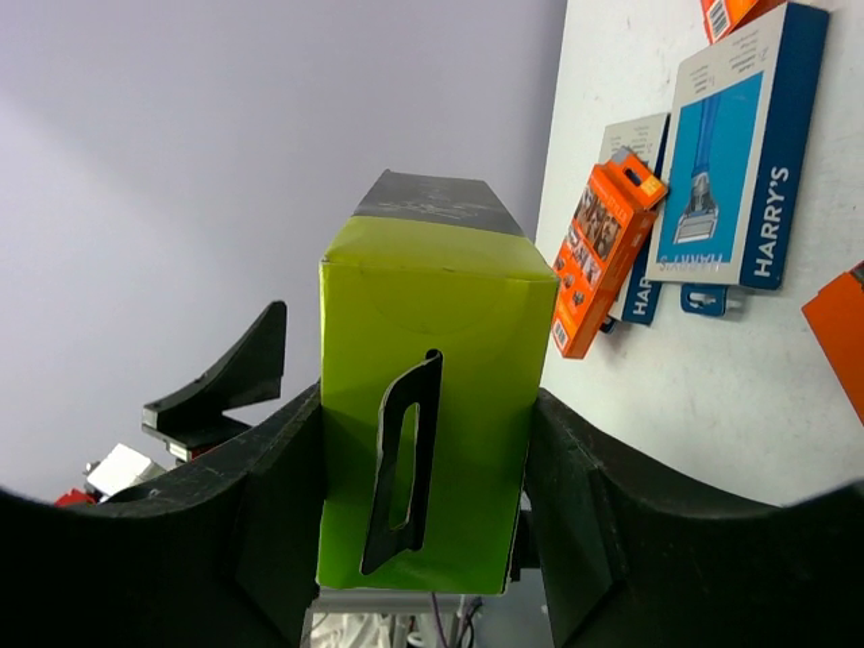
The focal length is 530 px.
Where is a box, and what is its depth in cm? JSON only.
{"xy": [439, 293], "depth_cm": 11.3}
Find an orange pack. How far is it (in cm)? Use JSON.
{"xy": [613, 219], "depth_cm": 48.0}
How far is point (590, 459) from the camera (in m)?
0.089
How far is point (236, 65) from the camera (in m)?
0.744
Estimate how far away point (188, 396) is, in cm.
35.5
